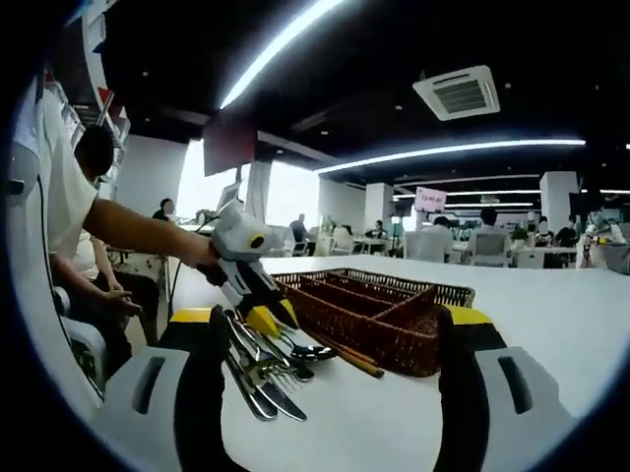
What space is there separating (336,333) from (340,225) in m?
3.703

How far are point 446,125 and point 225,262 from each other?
3531mm

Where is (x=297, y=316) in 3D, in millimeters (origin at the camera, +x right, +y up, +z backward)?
(-47, -161, -315)

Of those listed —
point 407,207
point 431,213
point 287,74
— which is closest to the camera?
point 287,74

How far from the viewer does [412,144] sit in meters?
3.594

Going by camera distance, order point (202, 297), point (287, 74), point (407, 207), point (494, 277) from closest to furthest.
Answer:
point (202, 297), point (494, 277), point (287, 74), point (407, 207)

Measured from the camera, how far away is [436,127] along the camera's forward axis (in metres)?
2.839

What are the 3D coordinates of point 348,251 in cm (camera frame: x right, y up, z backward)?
(42.8, -61.7, -389.1)

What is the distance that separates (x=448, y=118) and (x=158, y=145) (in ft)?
17.193

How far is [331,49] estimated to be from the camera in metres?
1.748

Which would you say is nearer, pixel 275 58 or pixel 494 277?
pixel 494 277

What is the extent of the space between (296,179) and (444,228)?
396.4 centimetres

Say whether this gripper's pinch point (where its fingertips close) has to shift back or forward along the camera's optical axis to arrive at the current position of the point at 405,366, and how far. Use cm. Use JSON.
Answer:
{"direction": "forward", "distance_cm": 4.6}

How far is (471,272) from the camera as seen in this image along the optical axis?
726 mm

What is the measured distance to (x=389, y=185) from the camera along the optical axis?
19.668ft

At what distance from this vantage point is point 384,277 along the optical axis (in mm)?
486

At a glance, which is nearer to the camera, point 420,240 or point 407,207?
point 420,240

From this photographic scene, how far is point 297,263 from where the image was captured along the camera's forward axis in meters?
0.883

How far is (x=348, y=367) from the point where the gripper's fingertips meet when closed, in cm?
13.1

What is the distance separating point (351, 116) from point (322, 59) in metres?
1.282

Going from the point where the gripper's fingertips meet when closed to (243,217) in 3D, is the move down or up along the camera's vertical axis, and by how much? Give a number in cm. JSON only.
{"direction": "up", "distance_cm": 5.6}

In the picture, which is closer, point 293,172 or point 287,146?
point 287,146

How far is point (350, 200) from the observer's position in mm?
6363

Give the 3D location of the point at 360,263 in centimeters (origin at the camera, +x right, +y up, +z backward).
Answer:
(17.2, -22.2, -101.4)

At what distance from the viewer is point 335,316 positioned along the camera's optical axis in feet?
0.846

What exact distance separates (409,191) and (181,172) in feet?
19.122

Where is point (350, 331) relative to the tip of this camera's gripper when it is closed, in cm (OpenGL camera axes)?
(2.0, -8.8, -10.7)
